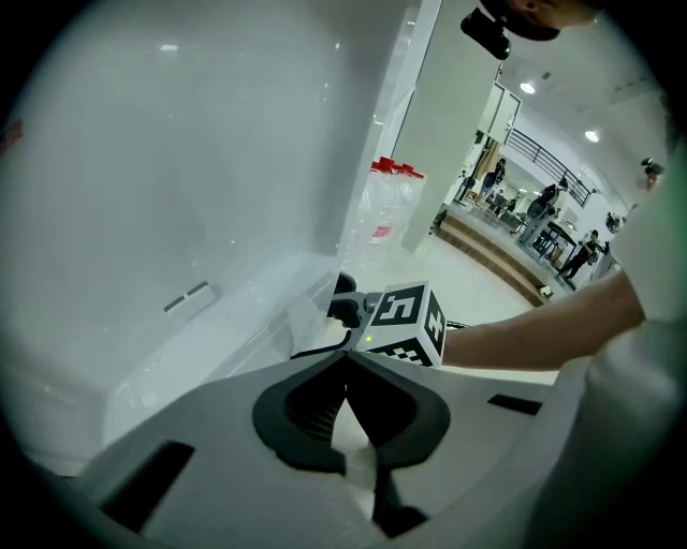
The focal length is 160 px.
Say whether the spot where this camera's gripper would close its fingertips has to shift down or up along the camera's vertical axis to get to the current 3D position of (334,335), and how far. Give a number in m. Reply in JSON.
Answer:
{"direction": "down", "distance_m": 0.168}

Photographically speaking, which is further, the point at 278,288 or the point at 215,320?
the point at 278,288

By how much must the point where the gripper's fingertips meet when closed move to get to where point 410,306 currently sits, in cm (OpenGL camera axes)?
(6.0, 1.8, -4.1)

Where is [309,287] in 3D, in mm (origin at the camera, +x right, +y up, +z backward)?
(-28, -15, -139)

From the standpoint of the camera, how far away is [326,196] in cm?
12.6

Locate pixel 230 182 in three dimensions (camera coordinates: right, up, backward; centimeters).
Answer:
(-5.6, 4.4, -6.5)

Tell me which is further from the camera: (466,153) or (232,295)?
(466,153)

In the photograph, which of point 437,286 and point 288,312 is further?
point 437,286

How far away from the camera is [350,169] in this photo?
11.2 cm

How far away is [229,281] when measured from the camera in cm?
9.5

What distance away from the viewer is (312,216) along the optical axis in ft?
0.436

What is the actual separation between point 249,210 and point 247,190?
13mm

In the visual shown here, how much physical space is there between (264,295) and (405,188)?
0.864 m

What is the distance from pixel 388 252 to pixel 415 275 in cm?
22.6

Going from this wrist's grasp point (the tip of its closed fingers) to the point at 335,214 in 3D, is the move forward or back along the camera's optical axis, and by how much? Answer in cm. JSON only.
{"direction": "forward", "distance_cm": 2.8}

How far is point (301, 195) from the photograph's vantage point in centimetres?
11.1

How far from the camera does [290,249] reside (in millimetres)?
134

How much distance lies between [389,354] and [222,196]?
0.174 meters

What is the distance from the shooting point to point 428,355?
5.09 inches

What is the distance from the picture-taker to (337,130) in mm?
92

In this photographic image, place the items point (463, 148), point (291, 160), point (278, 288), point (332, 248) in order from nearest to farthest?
point (291, 160) < point (278, 288) < point (332, 248) < point (463, 148)

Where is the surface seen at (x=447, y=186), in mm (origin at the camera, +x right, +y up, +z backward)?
(616, 499, -792)

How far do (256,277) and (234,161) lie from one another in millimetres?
80

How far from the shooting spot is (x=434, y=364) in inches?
5.25

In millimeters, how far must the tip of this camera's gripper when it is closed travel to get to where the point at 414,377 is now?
51

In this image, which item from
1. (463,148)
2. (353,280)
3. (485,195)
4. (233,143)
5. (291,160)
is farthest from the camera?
(485,195)
